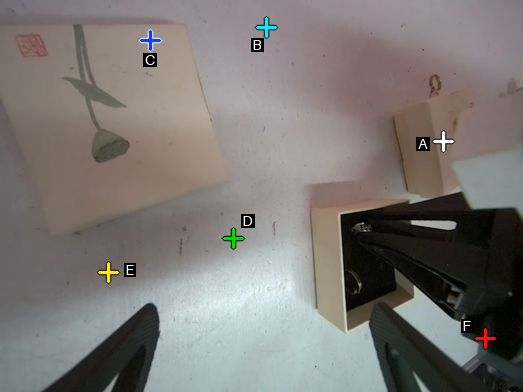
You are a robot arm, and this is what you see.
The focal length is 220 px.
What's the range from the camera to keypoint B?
165 mm
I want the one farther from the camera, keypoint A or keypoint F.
keypoint A
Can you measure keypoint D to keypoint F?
155 mm
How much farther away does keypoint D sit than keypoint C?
42 mm
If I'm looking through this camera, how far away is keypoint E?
126 mm
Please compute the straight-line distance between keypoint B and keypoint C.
91 mm
